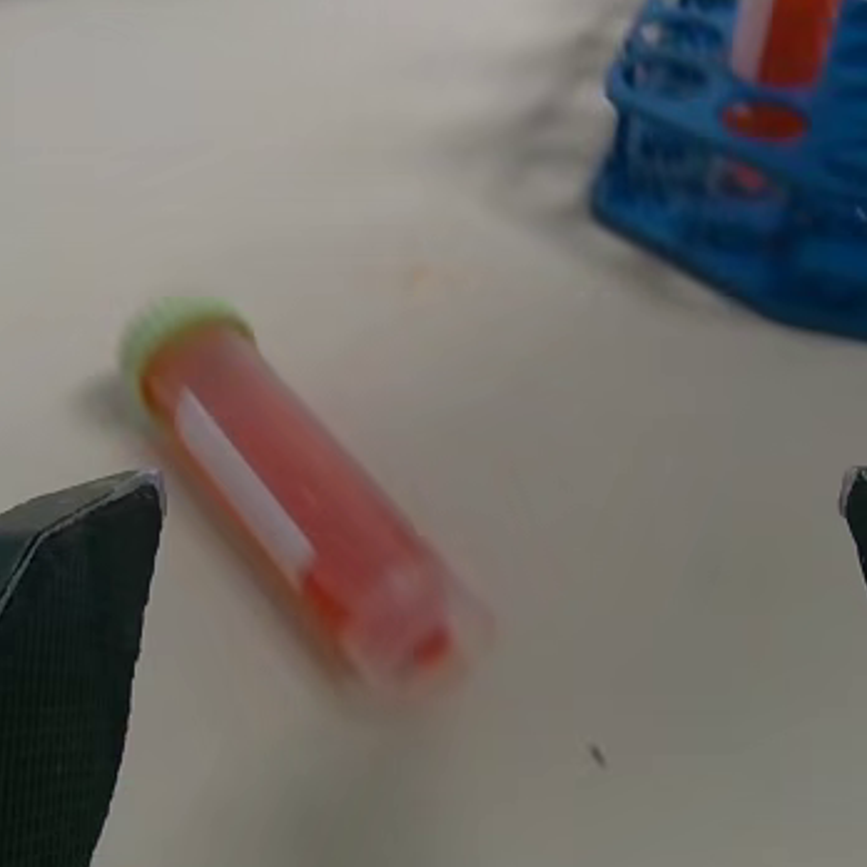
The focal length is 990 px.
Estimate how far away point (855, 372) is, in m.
0.260
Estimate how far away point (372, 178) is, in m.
0.323
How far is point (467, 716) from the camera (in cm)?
17.9
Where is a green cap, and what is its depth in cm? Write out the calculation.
Pixel: (178, 317)
Endpoints: (120, 352), (234, 308)
Apparent size = √((234 - 120)² + (352 - 308)²) = 122 px
True size ≈ 2.8 cm
Depth = focal length × true size / apparent size = 990 × 2.8 / 122 = 22.7 cm
